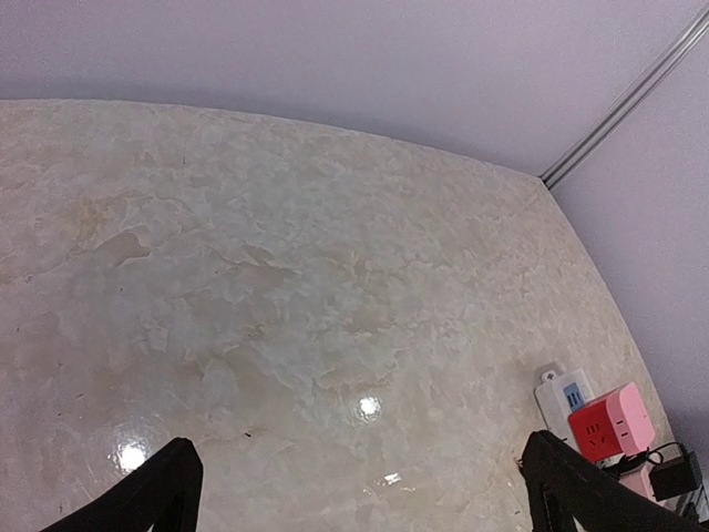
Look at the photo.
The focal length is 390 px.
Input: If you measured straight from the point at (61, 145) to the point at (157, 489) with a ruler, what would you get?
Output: The distance of the point at (61, 145) from the point at (157, 489) is about 34.3 centimetres.
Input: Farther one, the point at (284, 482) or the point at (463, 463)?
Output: Of the point at (284, 482) and the point at (463, 463), the one sitting further away is the point at (463, 463).
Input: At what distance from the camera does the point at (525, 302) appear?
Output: The point at (525, 302) appears at a camera distance of 47.7 centimetres.
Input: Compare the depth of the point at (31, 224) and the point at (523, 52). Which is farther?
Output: Ranking the point at (31, 224) and the point at (523, 52) by depth, the farther comes out as the point at (523, 52).
